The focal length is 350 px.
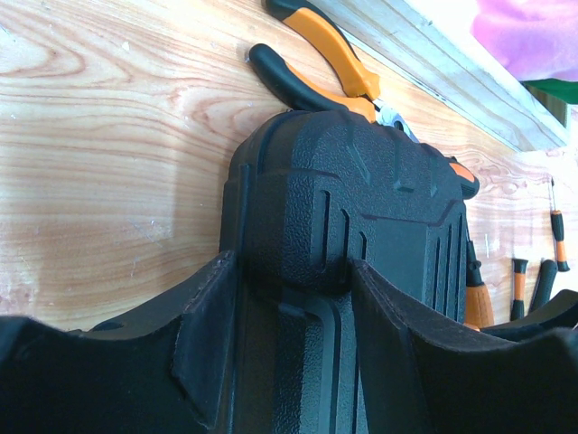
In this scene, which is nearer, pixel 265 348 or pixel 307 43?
pixel 265 348

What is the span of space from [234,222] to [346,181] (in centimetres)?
5.1

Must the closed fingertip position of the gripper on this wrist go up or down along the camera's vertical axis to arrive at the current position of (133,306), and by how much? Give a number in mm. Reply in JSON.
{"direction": "down", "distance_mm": 20}

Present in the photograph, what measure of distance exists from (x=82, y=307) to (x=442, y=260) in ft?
0.581

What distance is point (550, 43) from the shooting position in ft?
0.900

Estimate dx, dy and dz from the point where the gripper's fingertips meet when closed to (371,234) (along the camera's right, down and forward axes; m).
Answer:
(0.035, -0.012, 0.006)

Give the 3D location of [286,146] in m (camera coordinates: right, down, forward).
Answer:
(-0.003, -0.029, 0.141)

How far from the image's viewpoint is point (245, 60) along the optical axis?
7.53 inches

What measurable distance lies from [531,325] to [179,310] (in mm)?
262

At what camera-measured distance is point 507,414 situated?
0.042 meters

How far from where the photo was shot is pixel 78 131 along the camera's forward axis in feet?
0.469

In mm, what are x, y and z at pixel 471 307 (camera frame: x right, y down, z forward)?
(168, 83, 331)

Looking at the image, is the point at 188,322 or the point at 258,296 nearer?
the point at 188,322

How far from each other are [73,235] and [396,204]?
5.53 inches

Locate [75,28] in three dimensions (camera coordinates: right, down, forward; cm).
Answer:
(-8.9, -7.8, 14.2)

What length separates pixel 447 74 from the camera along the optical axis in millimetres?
272

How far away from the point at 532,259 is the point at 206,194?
0.469 m

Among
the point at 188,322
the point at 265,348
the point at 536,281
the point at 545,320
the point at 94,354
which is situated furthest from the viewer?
the point at 536,281

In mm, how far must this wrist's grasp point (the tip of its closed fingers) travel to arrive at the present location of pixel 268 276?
16

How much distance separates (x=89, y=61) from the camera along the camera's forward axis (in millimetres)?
145

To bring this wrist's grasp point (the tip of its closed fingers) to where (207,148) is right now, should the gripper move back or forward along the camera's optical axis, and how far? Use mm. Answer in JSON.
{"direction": "forward", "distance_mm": 29}

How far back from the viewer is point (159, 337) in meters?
0.063

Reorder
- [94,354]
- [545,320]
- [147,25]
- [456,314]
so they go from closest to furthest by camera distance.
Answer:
[94,354] < [147,25] < [456,314] < [545,320]

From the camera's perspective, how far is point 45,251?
137 millimetres

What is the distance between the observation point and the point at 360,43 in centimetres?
24.3

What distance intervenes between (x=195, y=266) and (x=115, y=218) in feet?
0.143

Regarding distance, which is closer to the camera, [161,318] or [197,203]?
[161,318]
